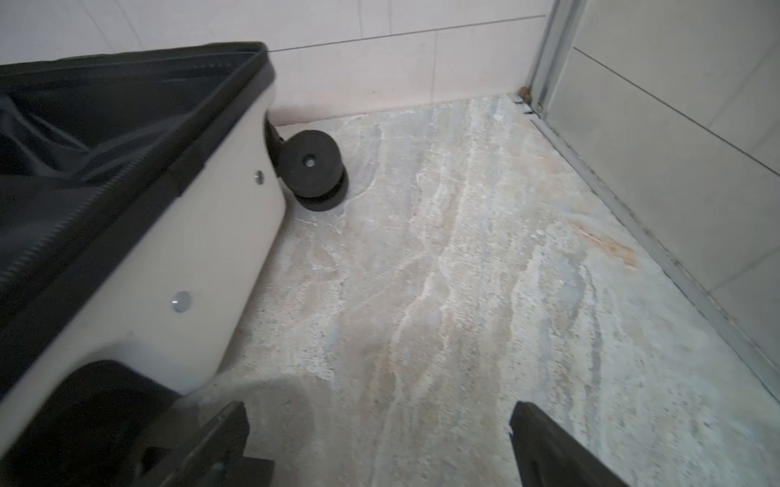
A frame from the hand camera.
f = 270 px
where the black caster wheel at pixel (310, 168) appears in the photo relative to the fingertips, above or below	above
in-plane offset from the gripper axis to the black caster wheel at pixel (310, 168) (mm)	64 left and 43 up
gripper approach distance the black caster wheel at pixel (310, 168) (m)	0.180
